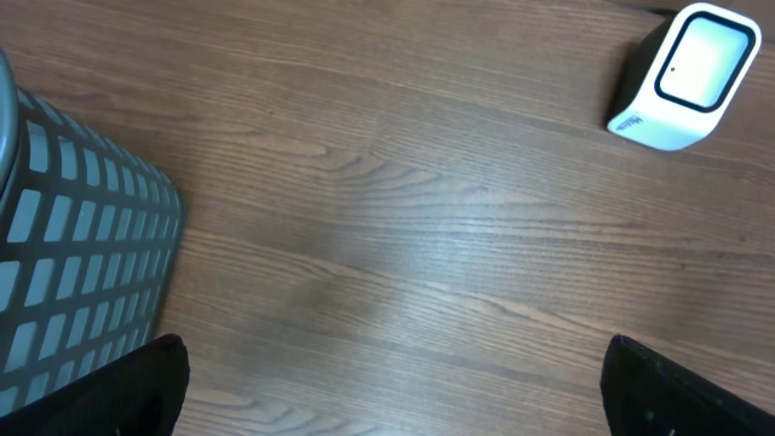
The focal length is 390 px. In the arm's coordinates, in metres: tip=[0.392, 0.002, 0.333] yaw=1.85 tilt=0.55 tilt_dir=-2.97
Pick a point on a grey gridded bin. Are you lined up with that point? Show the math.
Grey gridded bin: pixel (92, 212)
Where the gripper would land: (366, 277)
Offset right in the picture ≈ -0.175 m
Offset up in the picture ≈ 0.049 m
Picture right, in the arm's axes = (cos(yaw), sin(yaw)) = (cos(1.85), sin(1.85)) = (-0.276, 0.961)
Picture up, in the arm's axes = (-sin(yaw), cos(yaw)) = (-0.961, -0.276)
Move = offset right · picture right + offset up · picture up = -0.175 · (-0.276, 0.961) + 0.049 · (-0.961, -0.276) = (0.001, -0.182) m
Target = tip + move = (0.392, 0.002) + (0.001, -0.182) = (0.393, -0.180) m
Distance to move = √(0.001² + (-0.182)²) = 0.182 m
Lined up (within 0.02 m)? 0.182 ≥ 0.02, so no
